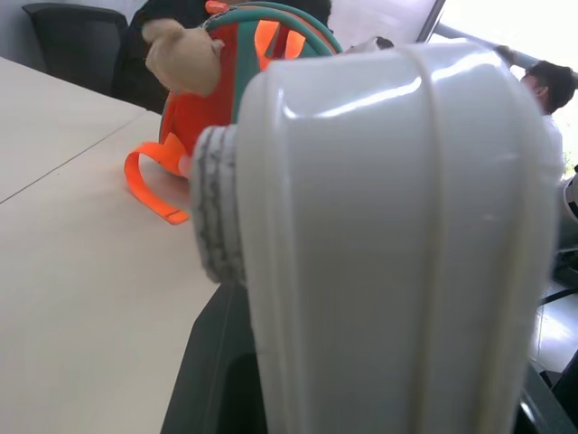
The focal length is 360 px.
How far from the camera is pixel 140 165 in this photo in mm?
449

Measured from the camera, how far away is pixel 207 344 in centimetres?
6.1

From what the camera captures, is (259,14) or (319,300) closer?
(319,300)

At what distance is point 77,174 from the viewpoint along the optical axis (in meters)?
0.403

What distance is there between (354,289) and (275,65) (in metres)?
0.038

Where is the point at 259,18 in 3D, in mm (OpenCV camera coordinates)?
(-28, -188, 331)

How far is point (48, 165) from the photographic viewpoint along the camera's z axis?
1.306 ft

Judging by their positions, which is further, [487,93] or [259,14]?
[259,14]

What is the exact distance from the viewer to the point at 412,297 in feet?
0.177

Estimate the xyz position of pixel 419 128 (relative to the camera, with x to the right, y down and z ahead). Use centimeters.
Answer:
(1.9, -1.3, 5.2)

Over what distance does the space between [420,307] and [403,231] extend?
0.013 metres

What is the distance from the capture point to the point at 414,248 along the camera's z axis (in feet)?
0.172

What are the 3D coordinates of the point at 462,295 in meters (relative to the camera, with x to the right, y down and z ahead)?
(0.026, 0.012, 0.053)

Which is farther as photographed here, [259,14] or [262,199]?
[259,14]

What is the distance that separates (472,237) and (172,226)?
367mm

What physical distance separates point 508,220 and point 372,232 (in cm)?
2.0

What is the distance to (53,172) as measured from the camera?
39.2 cm

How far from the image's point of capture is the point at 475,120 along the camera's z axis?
5.1 cm

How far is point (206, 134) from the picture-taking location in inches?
2.24

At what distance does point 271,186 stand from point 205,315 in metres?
0.031
